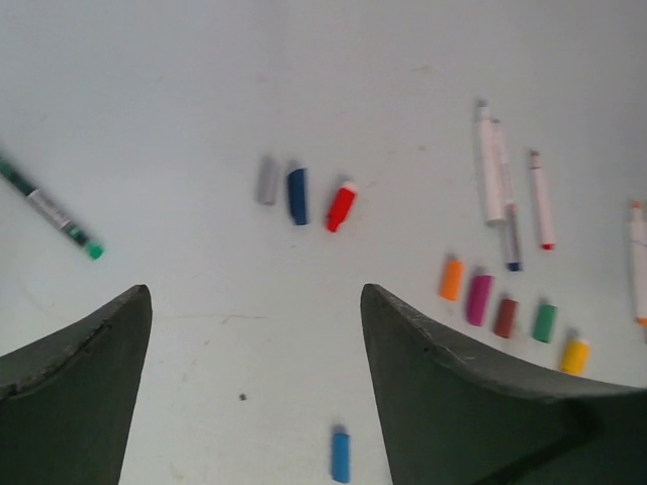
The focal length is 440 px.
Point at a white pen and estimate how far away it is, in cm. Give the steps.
Pixel: (545, 214)
Edge pixels: (535, 150), (549, 249)
Size in pixels = sqrt((549 - 535)**2 + (249 - 150)**2) = 100 px
Physical size ~ 8.9 cm
Distance from the camera = focal length * physical size / size in pixels = 440 * 8.9 / 100 = 39.2 cm
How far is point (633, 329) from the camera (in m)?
0.381
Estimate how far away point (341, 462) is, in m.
0.303
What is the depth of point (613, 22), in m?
0.428
